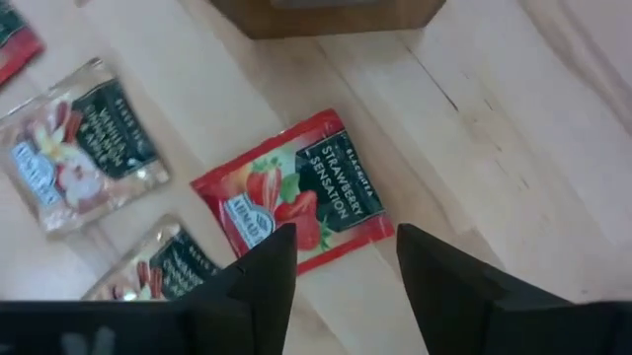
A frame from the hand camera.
**Compute the lateral displacement of the red strawberry sachet at (292, 204) from the center of the fingertips.**
left by 22 millimetres

**Along the gripper's forward direction, how far do the fingertips have left to the red strawberry sachet at (292, 204)?**
around 40 millimetres

